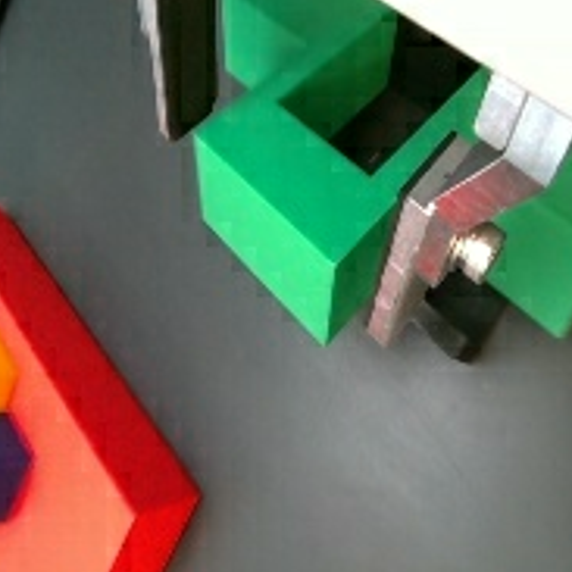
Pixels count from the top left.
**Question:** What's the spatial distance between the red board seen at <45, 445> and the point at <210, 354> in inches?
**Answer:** roughly 3.5 inches

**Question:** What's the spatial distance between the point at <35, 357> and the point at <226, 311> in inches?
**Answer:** roughly 4.0 inches

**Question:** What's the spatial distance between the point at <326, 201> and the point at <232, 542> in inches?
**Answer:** roughly 6.2 inches

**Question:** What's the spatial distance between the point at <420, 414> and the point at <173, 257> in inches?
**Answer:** roughly 5.8 inches

